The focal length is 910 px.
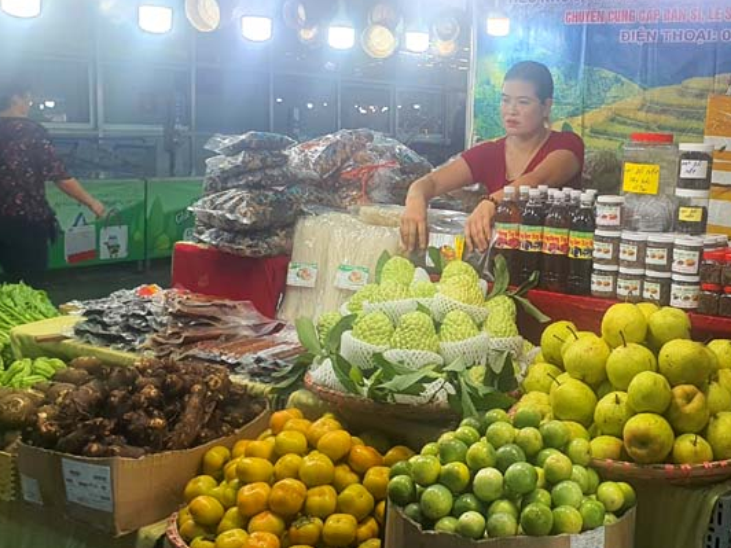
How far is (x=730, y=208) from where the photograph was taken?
124 inches

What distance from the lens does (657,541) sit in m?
2.21

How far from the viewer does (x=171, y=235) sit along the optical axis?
9534 mm

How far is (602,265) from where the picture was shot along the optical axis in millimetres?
2708

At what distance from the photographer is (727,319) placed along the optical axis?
2504mm

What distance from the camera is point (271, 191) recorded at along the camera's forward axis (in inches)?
159

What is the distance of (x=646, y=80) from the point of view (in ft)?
14.3

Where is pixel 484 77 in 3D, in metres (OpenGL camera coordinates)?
(0.64, 1.06, -4.89)

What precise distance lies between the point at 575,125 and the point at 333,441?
2.83m

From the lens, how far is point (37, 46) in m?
9.53

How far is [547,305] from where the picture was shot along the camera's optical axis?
2832mm

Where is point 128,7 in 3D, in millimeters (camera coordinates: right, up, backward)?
(-2372, 2670, -9218)

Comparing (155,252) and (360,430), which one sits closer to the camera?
(360,430)

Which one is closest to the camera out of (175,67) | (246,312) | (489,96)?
(246,312)

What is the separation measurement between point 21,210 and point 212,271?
7.31 feet

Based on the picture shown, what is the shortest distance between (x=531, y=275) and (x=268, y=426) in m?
0.96

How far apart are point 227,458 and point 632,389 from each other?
1.14m

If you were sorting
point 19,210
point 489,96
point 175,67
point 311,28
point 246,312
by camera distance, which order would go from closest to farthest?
point 246,312, point 489,96, point 19,210, point 311,28, point 175,67

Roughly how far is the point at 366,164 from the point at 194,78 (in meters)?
7.40

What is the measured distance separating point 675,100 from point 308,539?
302 cm

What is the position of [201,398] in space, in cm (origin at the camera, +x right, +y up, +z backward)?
(-48, -37, -271)
